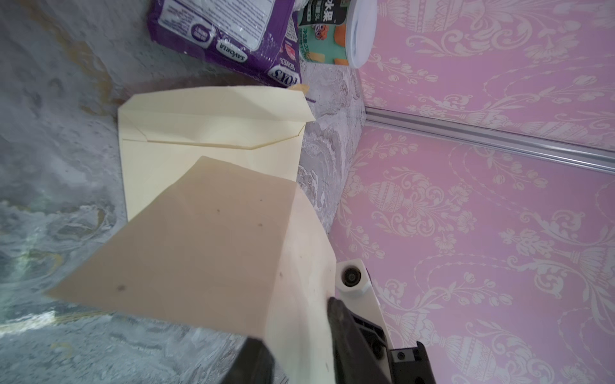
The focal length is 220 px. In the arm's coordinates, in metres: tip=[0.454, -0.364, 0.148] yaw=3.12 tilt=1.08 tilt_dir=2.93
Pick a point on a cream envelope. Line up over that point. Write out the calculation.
Cream envelope: pixel (242, 125)
Going straight down, the gripper lands at: (138, 212)
Error right in the picture: about 0.105 m
Error up in the picture: about 0.021 m
Picture right, in the arm's axes = (cos(yaw), sin(yaw)) = (cos(3.12), sin(3.12)) = (-1.000, 0.022)
Picture up, in the arm's axes = (-sin(yaw), cos(yaw)) = (-0.022, -1.000)
Move = error right * picture right + error up * picture up = 0.105 * (-1.000, 0.022) + 0.021 * (-0.022, -1.000) = (-0.105, -0.019) m
Target = tip + move = (0.454, -0.364) + (-0.105, -0.019) = (0.349, -0.383) m
Distance to move = sqrt((-0.105)^2 + (-0.019)^2) = 0.107 m
Already lined up (within 0.02 m)? 0.107 >= 0.02, so no
